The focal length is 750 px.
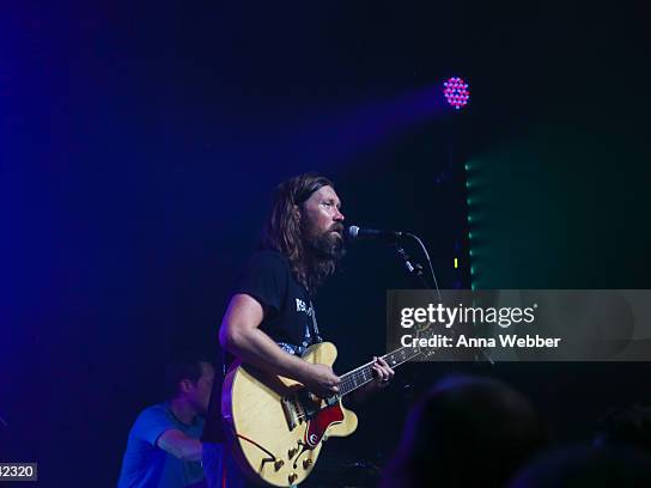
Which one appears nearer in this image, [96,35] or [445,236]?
[96,35]

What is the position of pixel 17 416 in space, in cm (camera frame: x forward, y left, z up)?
(526, 218, -122)

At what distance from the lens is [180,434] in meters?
4.43

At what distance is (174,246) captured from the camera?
576 centimetres

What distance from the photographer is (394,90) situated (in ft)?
21.2

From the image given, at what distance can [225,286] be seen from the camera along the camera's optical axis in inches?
228

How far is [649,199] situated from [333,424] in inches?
141

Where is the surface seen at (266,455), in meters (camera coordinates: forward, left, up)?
(2.88, 0.23, -0.82)

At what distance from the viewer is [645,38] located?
18.8ft

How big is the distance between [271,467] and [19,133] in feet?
11.8

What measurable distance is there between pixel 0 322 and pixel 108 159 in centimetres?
141

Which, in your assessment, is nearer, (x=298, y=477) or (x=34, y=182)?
(x=298, y=477)

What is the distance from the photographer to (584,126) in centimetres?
601

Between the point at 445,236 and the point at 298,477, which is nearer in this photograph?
the point at 298,477

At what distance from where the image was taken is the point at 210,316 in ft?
18.8

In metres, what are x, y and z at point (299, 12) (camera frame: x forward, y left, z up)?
(5.93, 0.20, 1.84)

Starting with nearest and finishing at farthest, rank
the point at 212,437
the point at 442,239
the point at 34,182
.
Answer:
the point at 212,437, the point at 34,182, the point at 442,239

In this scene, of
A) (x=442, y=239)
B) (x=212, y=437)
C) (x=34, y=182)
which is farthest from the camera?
(x=442, y=239)

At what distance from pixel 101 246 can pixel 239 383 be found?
3.02 metres

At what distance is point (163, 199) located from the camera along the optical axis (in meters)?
5.77

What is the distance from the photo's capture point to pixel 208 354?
5.63 meters

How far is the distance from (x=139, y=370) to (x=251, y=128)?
209 centimetres

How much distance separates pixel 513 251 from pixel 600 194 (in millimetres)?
889
